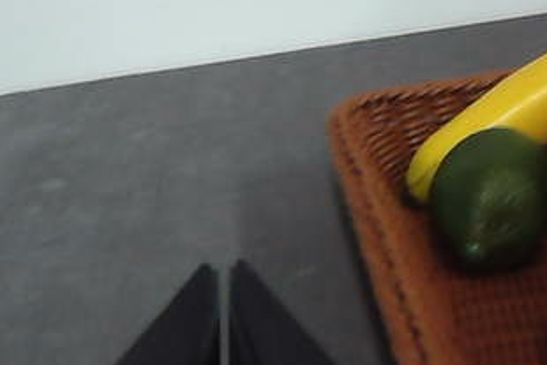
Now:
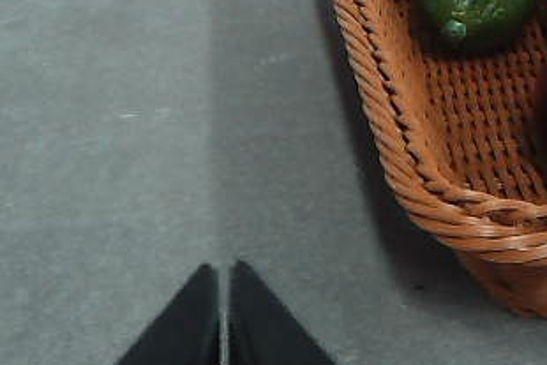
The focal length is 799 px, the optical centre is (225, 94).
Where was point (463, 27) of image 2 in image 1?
[480, 248]
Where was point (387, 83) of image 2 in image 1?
[411, 322]
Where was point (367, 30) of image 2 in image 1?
[389, 263]
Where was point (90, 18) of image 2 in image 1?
[126, 233]
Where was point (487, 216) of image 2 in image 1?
out of view
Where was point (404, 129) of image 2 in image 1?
out of view
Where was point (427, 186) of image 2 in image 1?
out of view
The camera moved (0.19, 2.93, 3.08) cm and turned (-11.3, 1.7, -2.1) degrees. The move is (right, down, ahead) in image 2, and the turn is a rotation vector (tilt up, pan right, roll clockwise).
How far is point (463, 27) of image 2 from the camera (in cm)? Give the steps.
In image 1: (480, 248)
Lens distortion: small
With the camera's turn undone = (480, 248) rotated by (11.3, -1.7, 2.1) degrees = (447, 96)
Shift in y = 96 - 27 = 69 px
Pixels from centre = 96 - 94 = 2 px
Depth = (focal length * move down - pixels from centre * move ahead) / shift = (799 * 2.93 - 2 * 3.08) / 69 = (2341.07 - 6.16) / 69 = 2334.91 / 69 = 33.8 cm
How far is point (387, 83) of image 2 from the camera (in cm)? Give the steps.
In image 1: (411, 322)
Lens distortion: small
With the camera's turn undone = (411, 322) rotated by (11.3, -1.7, 2.1) degrees = (375, 164)
Shift in y = 164 - 83 = 81 px
Pixels from centre = 164 - 94 = 70 px
Depth = (focal length * move down - pixels from centre * move ahead) / shift = (799 * 2.93 - 70 * 3.08) / 81 = (2341.07 - 215.6) / 81 = 2125.47 / 81 = 26.2 cm
